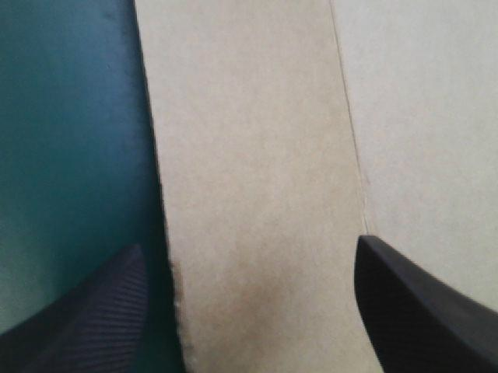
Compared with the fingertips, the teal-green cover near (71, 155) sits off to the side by 67 mm to the left.
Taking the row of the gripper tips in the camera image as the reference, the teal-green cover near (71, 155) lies above it.
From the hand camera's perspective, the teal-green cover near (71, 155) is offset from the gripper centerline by 24 mm up.
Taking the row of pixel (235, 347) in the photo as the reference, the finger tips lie above it.
